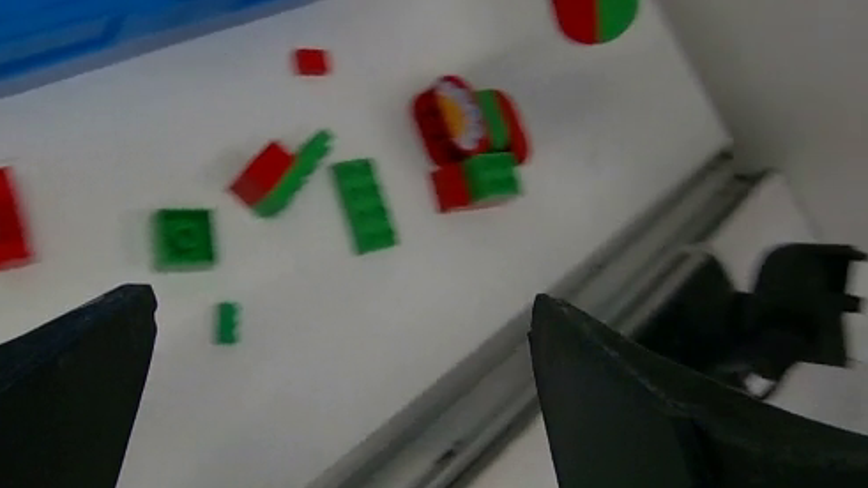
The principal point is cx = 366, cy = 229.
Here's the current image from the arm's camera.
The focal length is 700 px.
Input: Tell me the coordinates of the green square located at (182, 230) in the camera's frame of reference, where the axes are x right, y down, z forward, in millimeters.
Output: (-102, 1, 385)
